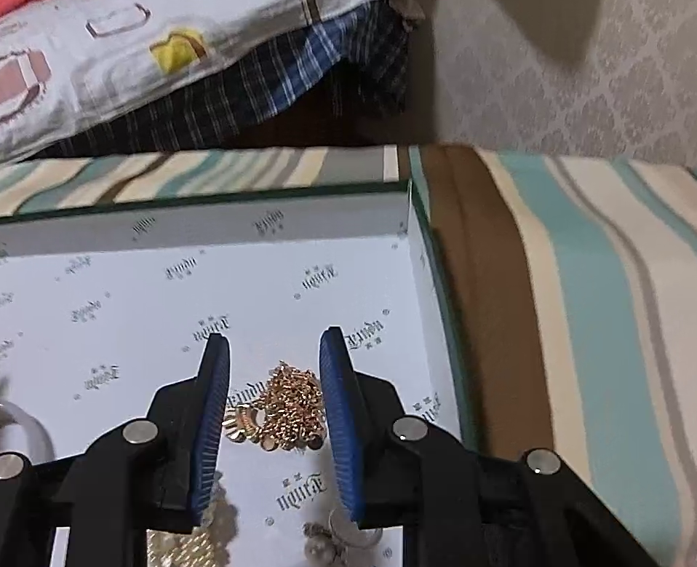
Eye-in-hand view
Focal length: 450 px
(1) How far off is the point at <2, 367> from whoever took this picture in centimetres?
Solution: The scene depth at the point at <2, 367> is 18.6 cm.
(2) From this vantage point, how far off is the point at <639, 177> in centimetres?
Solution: In camera coordinates, the point at <639, 177> has a depth of 30.8 cm.
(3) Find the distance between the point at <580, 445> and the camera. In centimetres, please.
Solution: The range from the camera to the point at <580, 445> is 15.7 cm.
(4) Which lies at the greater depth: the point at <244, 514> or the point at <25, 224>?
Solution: Of the point at <244, 514> and the point at <25, 224>, the camera is farther from the point at <25, 224>.
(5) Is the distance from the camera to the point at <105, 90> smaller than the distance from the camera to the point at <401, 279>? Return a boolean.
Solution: false
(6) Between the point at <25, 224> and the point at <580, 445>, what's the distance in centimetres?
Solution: Between the point at <25, 224> and the point at <580, 445>, the distance is 32.3 cm.
